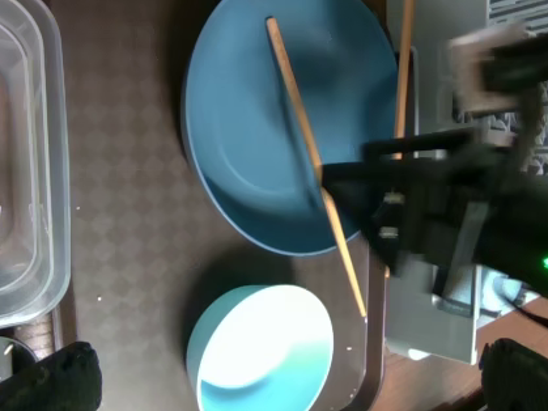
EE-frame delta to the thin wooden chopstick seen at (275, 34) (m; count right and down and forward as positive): [-0.010, -0.052, 0.277]
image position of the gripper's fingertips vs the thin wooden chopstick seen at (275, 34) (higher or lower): lower
